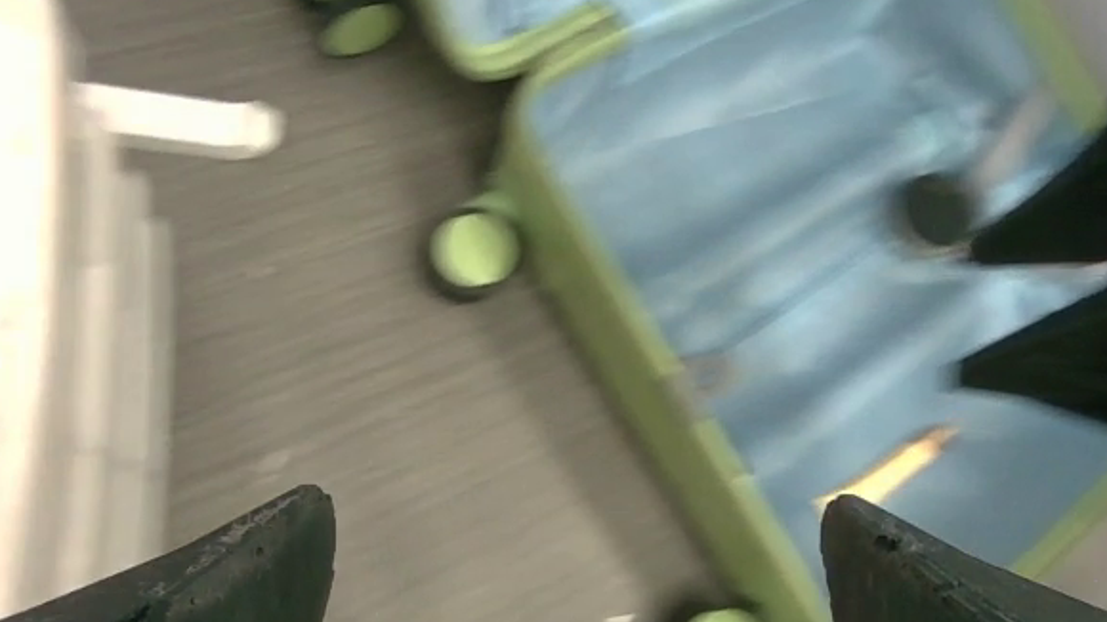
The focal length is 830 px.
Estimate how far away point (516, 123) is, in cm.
46.4
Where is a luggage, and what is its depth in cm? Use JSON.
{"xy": [794, 79], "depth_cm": 66.3}
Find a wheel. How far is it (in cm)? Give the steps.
Position in the image: (474, 245)
Endpoints: (431, 283), (511, 224)
Apparent span = √((511 - 431)² + (283 - 224)²) = 99 px
True span ≈ 6.2 cm
Depth = focal length × true span / apparent span = 830 × 6.2 / 99 = 52.0 cm
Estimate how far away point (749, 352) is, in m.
0.607
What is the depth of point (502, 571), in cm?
53.0
